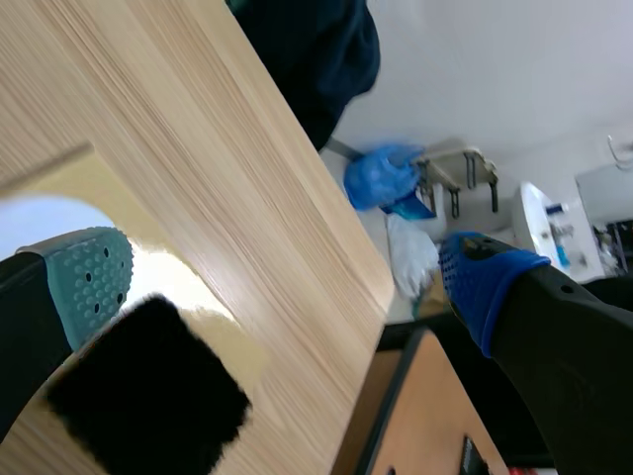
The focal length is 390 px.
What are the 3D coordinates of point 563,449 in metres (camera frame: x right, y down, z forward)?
(0.045, 0.040, 0.071)

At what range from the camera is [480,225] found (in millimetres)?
2449

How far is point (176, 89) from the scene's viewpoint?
0.390 m

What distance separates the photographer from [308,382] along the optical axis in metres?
0.431

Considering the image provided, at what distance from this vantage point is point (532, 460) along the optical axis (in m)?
0.805

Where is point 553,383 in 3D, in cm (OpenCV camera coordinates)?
(4.5, 2.9, 7.4)

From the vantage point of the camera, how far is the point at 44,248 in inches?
3.44

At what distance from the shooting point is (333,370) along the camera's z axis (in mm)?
469

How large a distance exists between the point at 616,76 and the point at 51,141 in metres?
2.104

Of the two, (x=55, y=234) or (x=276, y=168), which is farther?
(x=276, y=168)

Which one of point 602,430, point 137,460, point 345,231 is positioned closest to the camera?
point 602,430

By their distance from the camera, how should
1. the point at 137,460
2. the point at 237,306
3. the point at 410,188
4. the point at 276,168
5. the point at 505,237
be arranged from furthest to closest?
the point at 505,237 > the point at 410,188 > the point at 276,168 > the point at 237,306 > the point at 137,460

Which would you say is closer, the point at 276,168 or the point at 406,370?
the point at 276,168

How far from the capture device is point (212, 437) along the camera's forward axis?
0.687ft

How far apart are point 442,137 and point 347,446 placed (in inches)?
71.60

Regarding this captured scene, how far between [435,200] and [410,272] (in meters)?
0.485

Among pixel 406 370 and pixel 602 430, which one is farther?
pixel 406 370

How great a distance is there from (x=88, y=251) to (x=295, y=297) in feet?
1.186

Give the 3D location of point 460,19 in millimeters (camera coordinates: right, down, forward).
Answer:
(460, -720, 1275)

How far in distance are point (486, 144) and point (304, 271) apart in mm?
2002

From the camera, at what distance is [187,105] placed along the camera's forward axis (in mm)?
396

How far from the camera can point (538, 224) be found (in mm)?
2040

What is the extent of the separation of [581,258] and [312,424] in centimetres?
222.7
